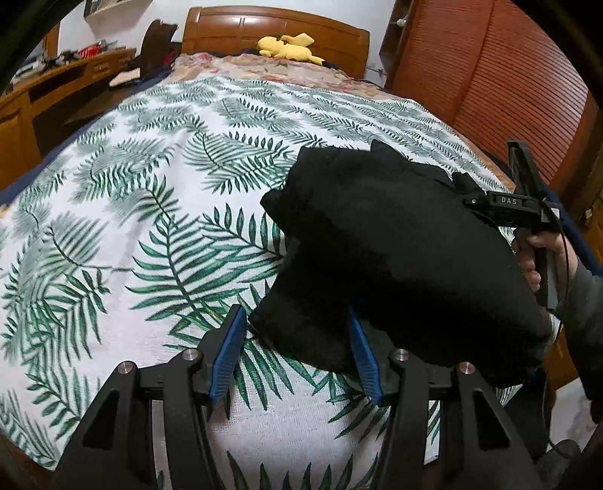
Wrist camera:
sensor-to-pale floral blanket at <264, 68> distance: 1.025 metres
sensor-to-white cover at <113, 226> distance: 0.159 metres
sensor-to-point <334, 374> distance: 0.113 metres
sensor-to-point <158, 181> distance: 0.205 metres
